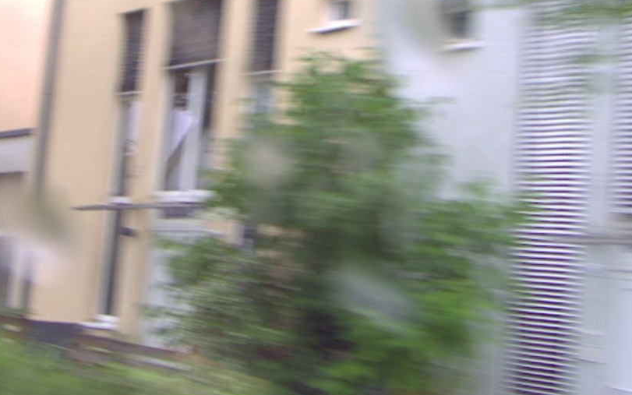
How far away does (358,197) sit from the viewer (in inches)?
226

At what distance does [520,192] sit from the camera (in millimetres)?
7387

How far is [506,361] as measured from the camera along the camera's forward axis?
7.09m

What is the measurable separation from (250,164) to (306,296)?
1188 millimetres

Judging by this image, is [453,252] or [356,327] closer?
[356,327]

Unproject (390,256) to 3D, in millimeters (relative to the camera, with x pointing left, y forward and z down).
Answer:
(-591, 6449, 475)

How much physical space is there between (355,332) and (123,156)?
18.4 feet

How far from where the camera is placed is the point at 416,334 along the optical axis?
5691mm

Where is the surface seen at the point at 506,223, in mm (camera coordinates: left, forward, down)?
(-1423, 6239, 213)

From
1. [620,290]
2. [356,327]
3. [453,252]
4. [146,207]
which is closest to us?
[356,327]

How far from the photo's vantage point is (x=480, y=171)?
747 cm

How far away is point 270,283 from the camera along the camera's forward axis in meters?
6.82

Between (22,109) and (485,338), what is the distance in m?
10.5

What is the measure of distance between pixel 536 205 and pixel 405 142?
1.73m

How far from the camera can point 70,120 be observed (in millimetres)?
10463

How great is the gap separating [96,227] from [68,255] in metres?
0.61

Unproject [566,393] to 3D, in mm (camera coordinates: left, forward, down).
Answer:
(-2050, 6738, 1590)

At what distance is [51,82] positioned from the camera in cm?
1063

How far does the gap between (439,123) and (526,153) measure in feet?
2.73

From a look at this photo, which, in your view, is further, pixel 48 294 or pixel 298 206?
pixel 48 294

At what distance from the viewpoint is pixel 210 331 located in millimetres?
6329

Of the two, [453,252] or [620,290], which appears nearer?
[620,290]

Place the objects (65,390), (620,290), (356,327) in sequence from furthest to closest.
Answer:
(65,390) > (620,290) > (356,327)
